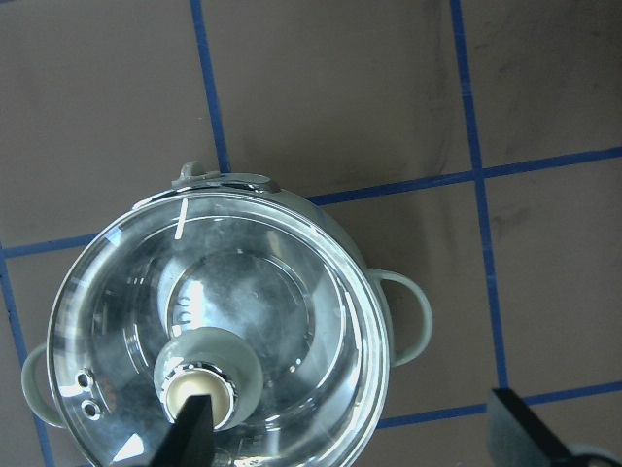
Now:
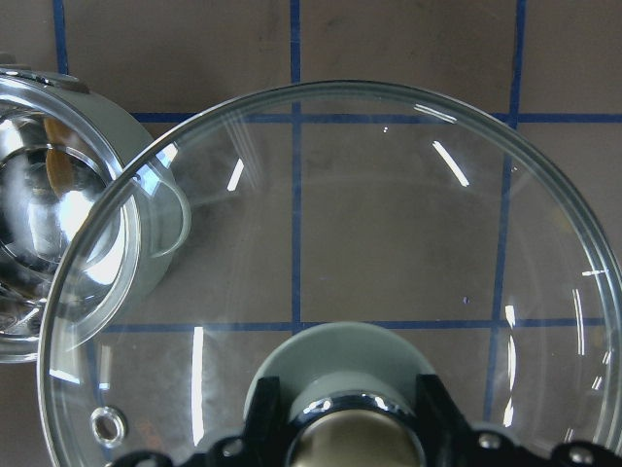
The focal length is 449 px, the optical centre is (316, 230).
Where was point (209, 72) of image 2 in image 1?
[378, 142]
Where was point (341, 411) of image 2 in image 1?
out of view
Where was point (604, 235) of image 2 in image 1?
out of view
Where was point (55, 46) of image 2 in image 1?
[214, 141]
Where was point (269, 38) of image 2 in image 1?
[439, 96]
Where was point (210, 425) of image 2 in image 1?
out of view
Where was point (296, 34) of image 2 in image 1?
[468, 87]
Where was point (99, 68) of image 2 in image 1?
[262, 157]
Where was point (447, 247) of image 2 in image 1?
out of view
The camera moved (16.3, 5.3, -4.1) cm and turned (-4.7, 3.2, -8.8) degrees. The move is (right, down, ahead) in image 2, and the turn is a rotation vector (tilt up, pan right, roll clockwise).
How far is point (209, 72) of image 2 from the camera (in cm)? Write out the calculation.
In image 1: (378, 142)
Lens distortion: small
With the camera's turn undone = (378, 142) rotated by (4.7, -3.2, 8.8) degrees = (369, 113)
Shift in x = 369 - 209 = 160 px
Pixels from centre = 369 - 316 = 53 px
Depth = (focal length * move right - pixels from centre * move ahead) / shift = (449 * 16.3 - 53 * (-4.1)) / 160 = (7318.7 - (-217.3)) / 160 = 7536 / 160 = 47.1 cm
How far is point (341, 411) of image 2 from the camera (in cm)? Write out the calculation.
In image 1: out of view, so can't triangulate
Depth by eye: about 12.9 cm
